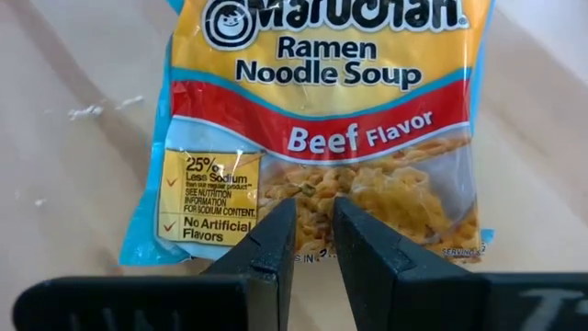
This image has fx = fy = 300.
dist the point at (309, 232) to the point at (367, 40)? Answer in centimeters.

6.8 cm

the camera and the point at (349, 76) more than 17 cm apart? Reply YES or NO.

NO

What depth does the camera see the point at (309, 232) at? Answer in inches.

4.0 in

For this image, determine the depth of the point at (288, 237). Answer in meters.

0.076 m

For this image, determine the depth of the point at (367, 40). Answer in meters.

0.102 m

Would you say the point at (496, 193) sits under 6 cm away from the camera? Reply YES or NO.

NO

